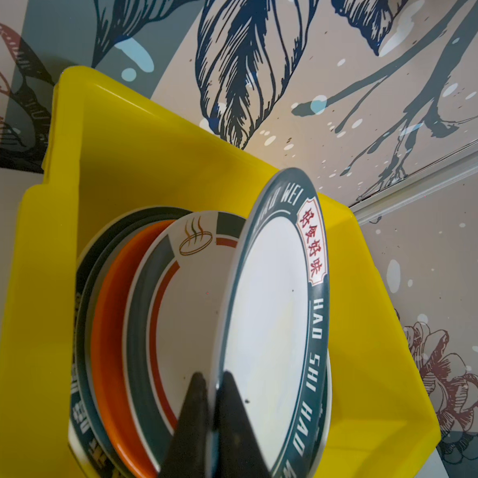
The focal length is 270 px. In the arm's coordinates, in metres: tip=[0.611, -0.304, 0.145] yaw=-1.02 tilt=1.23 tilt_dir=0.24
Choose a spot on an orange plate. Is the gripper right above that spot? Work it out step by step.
Orange plate: pixel (108, 349)
Spot straight below the gripper: (118, 404)
Gap right in the picture: about -0.011 m
Gap up in the picture: about 0.023 m
Picture right, in the arm's axes = (cos(yaw), sin(yaw)) = (cos(-1.02), sin(-1.02)) = (0.523, -0.852)
Picture up, in the arm's axes = (-sin(yaw), cos(yaw)) = (0.852, 0.523)
Move = gap right * picture right + gap up * picture up = -0.011 * (0.523, -0.852) + 0.023 * (0.852, 0.523) = (0.014, 0.021) m
New position = tip + move = (0.611, -0.304) + (0.014, 0.021) = (0.625, -0.283) m
Length of the move = sqrt(0.014^2 + 0.021^2) = 0.025 m
Lined up (within 0.02 m)? 0.025 >= 0.02, so no
